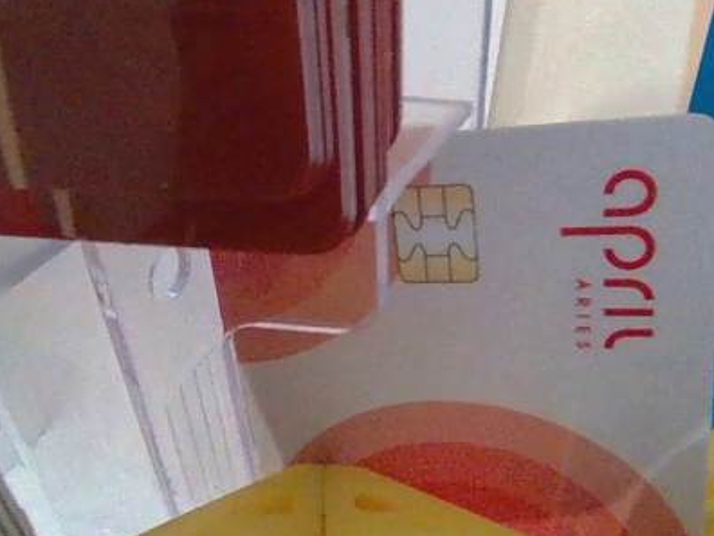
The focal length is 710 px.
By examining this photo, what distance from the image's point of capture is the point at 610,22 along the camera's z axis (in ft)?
1.647

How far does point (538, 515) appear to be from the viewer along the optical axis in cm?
9.1

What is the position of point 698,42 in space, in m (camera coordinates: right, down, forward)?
(0.231, -0.153, 0.486)

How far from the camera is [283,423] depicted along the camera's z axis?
88 millimetres

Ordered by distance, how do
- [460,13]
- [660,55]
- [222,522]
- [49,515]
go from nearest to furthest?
[222,522] < [49,515] < [460,13] < [660,55]

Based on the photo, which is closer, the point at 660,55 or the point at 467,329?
the point at 467,329

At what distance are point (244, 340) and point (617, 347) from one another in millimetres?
43

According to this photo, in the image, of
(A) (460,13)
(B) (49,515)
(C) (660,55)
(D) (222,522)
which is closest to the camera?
(D) (222,522)

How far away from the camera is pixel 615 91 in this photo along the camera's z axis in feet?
1.692

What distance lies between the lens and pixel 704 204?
0.247ft

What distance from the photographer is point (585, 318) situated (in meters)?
0.081

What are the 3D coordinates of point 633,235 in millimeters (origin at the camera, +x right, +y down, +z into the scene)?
(29, -4, 77)

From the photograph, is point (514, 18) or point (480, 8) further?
point (514, 18)

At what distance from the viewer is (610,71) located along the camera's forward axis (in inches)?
20.20

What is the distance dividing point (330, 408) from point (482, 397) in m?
0.018

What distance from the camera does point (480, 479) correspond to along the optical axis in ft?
0.295

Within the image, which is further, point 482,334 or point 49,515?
point 49,515

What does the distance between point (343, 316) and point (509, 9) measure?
0.482 metres

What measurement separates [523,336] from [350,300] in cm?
2.0

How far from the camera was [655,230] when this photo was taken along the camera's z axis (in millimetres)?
77

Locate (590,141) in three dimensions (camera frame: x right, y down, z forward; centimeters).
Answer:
(2.4, -1.3, 7.3)

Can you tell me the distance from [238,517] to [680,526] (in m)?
0.053

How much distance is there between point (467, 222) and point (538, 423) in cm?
2.7
